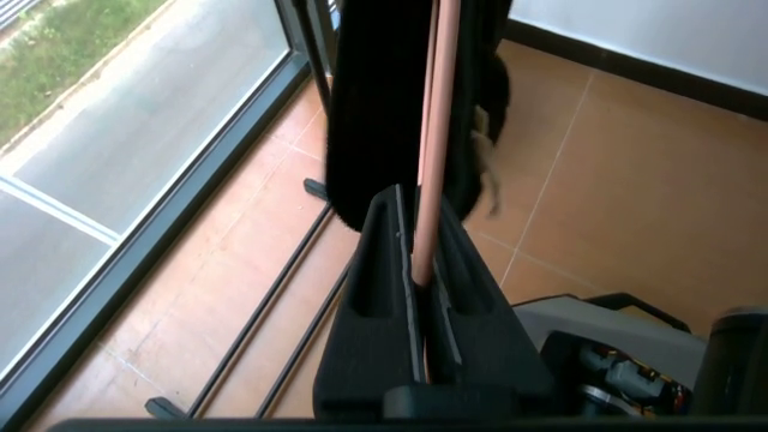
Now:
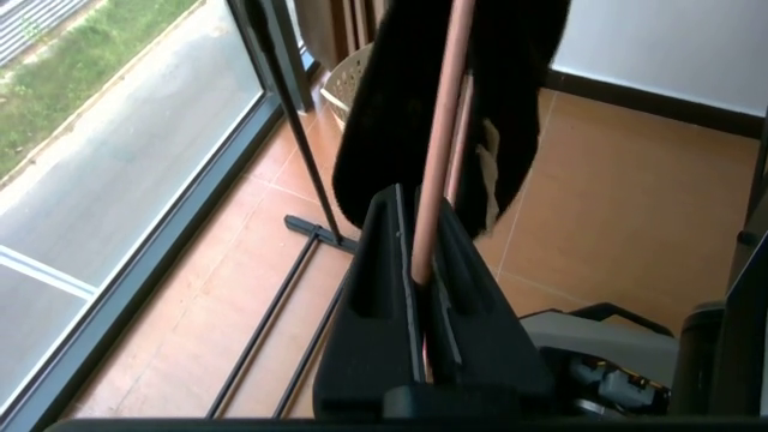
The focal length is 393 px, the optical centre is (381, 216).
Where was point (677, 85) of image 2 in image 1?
[730, 70]
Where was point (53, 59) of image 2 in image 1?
[81, 3]
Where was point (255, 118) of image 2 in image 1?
[279, 77]
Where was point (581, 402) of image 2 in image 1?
[587, 388]
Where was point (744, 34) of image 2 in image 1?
out of view
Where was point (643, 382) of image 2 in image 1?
[653, 374]
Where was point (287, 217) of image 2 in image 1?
[306, 181]
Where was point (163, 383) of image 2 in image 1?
[179, 331]
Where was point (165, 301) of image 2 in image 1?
[183, 254]
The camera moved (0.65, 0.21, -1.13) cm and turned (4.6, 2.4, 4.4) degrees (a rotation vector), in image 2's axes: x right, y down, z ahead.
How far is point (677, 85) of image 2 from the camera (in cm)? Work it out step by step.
Same point in image 1: (730, 70)
Lens distortion: small
With the camera's turn undone = (730, 70) rotated by (-4.6, -2.4, -4.4) degrees = (682, 85)
Shift in x = 682 - 677 = 5 px, too small to triangulate
Estimated depth ≈ 135.2 cm
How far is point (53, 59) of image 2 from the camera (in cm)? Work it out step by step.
Same point in image 1: (81, 3)
Lens distortion: small
With the camera's turn undone = (81, 3) rotated by (-4.6, -2.4, -4.4) degrees = (52, 60)
Shift in x = 52 - 53 = -1 px, too small to triangulate
Estimated depth ≈ 83.6 cm
